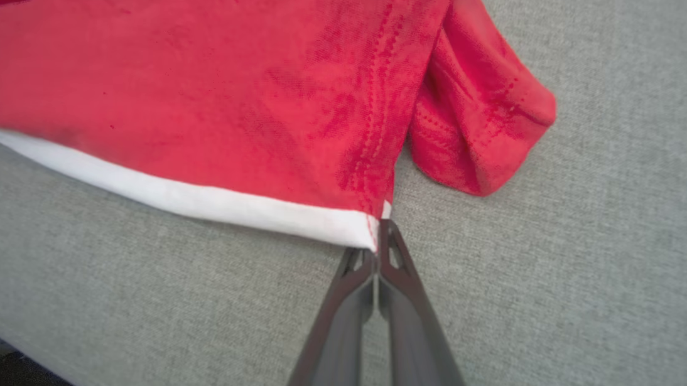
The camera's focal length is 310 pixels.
- the spot at pixel (416,218) distance to camera (centimeters): 11.6
- camera proximity the spot at pixel (173,298) vs the spot at pixel (446,64): spot at pixel (446,64)
- the spot at pixel (581,329) observed depth (centimeters): 9.7
- the spot at pixel (201,378) observed depth (centimeters): 11.7
- distance the spot at pixel (446,64) to the spot at pixel (173,298) (centimeters): 13.4
